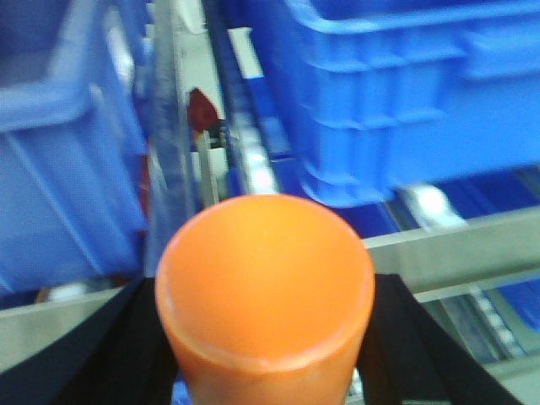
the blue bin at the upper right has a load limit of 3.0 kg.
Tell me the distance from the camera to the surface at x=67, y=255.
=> Around 0.313 m
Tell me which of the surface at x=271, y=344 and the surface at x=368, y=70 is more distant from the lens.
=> The surface at x=368, y=70
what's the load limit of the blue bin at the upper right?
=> 3.0 kg
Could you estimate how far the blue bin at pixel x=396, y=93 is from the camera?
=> Around 0.310 m
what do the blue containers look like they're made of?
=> they look like they're made of plastic.
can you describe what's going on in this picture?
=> a shiny, rounded orange object is up close at the bottom, with dark gripper-like parts on either side of it. behind it there are blue plastic bins, one on the left and one at the upper right, around a metal frame. the background is fairly blurry.
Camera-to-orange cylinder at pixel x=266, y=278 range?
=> Around 0.087 m
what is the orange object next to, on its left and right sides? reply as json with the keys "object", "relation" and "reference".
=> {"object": "orange object", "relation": "between", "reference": "dark gripper-like parts"}
